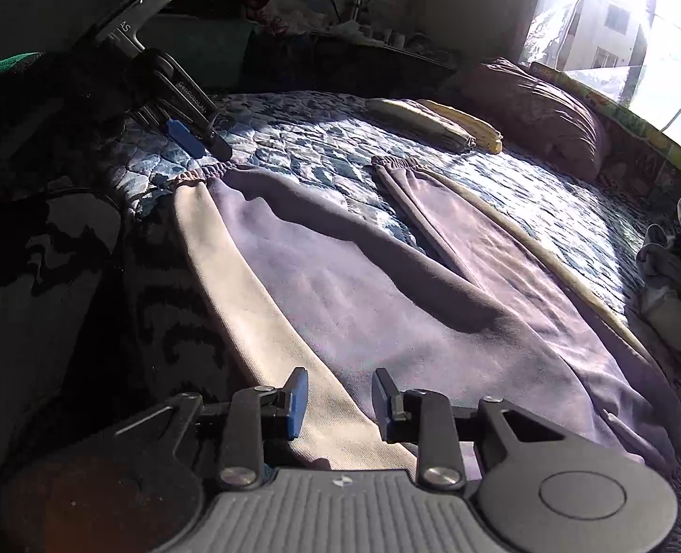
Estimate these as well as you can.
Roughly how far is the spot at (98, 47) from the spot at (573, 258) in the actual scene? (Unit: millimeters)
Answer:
Roughly 565 millimeters in a straight line.
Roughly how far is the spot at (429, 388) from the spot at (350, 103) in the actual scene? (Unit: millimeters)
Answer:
Roughly 771 millimeters in a straight line.
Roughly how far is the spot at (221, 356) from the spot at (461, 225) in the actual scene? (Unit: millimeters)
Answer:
Roughly 288 millimeters in a straight line.
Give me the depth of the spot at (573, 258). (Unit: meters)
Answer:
Somewhere near 0.403 meters.
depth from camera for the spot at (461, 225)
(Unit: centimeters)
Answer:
I'd estimate 36.9 centimeters.
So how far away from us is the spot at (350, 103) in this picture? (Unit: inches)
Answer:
It's 31.1 inches away.
